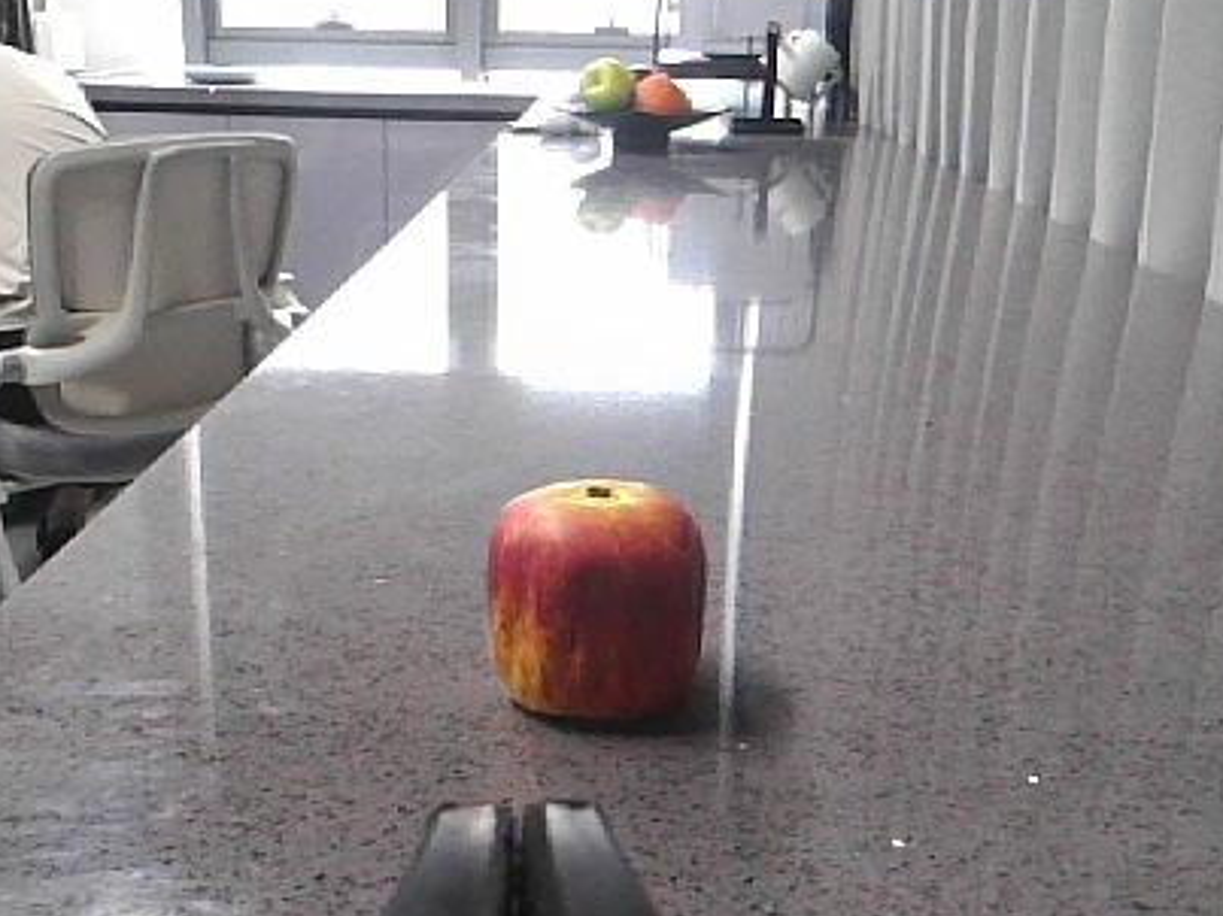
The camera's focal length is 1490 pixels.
- More than 10 centimetres wide: is that true of the apple near column 599, row 602?
[A] Yes [B] No
- [B]
- If I'm looking through this camera, how far away is the apple near column 599, row 602?
[A] 72 centimetres [B] 42 centimetres [C] 124 centimetres
- [B]
